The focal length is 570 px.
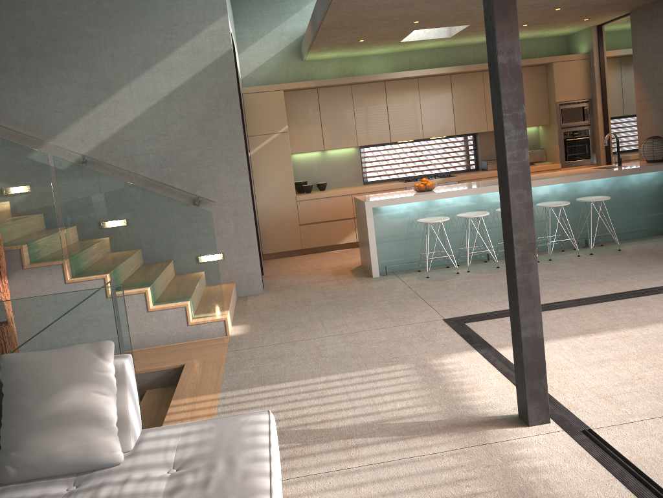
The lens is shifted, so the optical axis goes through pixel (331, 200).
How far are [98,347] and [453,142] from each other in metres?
7.95

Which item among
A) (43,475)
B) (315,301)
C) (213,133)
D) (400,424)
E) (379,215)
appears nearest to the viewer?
(43,475)

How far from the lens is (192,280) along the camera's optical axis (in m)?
5.13

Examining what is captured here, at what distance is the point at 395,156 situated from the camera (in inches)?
373

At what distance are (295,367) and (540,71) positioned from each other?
6900 mm

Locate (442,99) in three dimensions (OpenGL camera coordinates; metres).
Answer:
(1.73, 1.58, -8.94)

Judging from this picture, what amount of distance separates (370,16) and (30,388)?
5.19 meters

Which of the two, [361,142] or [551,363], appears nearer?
[551,363]

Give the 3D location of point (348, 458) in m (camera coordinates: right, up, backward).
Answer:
(0.08, -1.30, -2.90)

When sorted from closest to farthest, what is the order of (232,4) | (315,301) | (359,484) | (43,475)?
(43,475), (359,484), (315,301), (232,4)

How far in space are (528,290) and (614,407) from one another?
885 millimetres

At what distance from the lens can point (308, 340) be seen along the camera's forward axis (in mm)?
4748

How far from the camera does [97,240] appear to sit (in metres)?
5.00

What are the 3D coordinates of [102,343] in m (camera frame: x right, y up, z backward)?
(-0.96, -0.60, -2.40)

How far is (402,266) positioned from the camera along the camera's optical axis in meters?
6.90

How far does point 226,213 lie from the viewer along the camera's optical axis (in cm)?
643

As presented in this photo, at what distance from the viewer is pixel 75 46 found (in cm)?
610

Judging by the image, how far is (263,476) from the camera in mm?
2093

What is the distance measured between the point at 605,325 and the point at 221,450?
3267 mm

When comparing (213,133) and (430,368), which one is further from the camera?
(213,133)

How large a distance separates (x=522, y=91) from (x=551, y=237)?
471 cm

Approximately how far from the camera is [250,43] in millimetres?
8906

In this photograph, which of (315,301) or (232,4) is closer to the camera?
(315,301)
